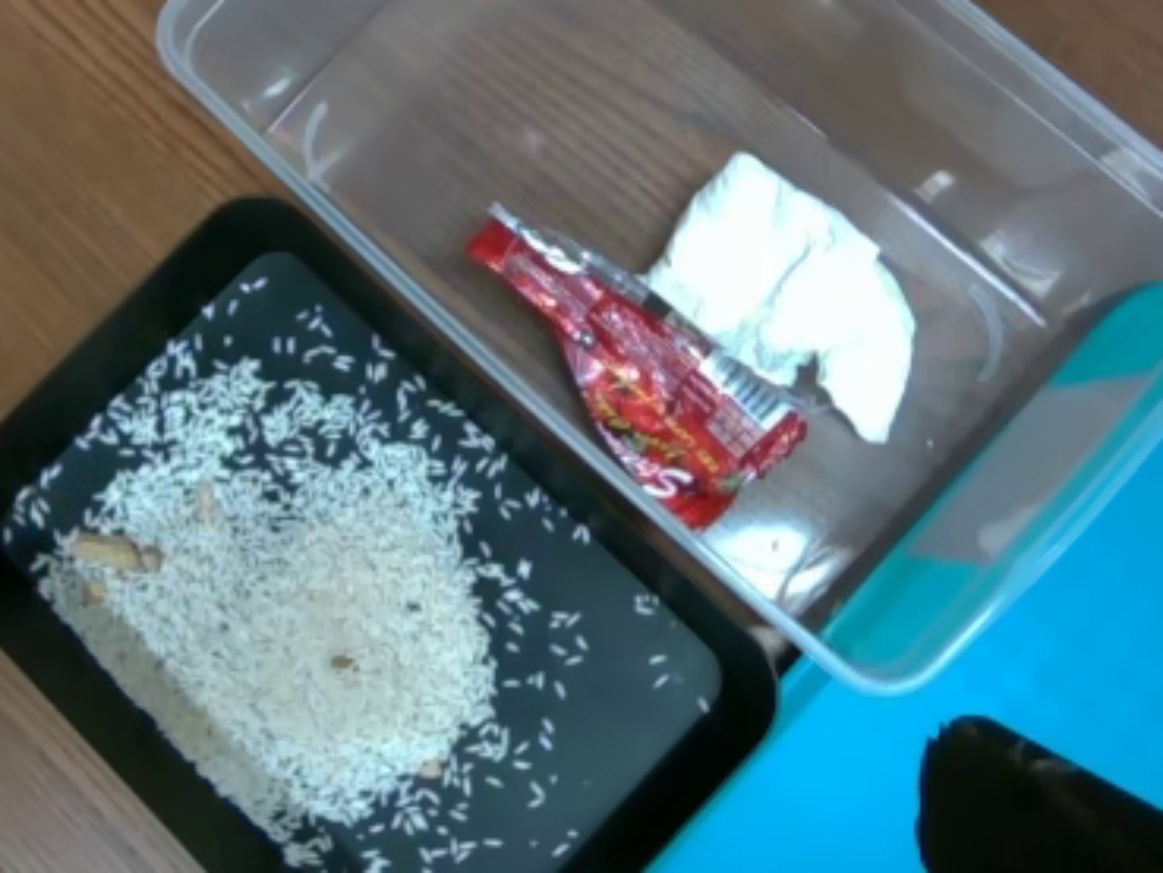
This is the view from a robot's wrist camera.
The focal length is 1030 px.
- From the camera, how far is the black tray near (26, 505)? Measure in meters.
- 0.411 m
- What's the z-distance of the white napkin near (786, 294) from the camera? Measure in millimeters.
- 369 mm
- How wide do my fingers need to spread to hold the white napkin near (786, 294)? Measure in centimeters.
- 6.3 cm
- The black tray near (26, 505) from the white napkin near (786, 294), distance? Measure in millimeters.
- 305 mm
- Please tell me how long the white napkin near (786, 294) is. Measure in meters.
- 0.101 m
